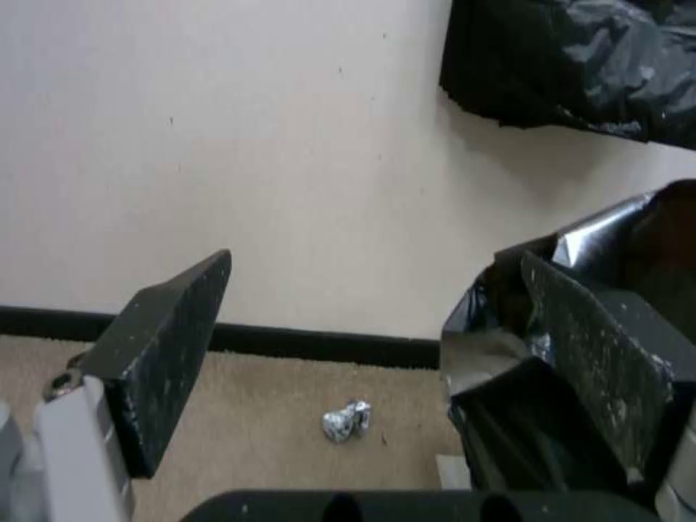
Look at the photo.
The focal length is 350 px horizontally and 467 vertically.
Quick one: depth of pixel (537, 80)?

about 47.0 centimeters

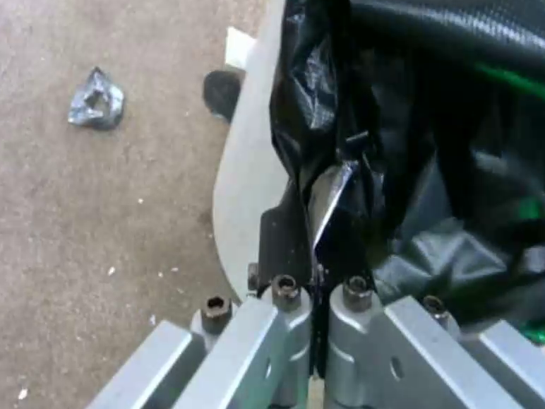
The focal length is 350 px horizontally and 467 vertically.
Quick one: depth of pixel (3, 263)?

about 30.3 centimeters

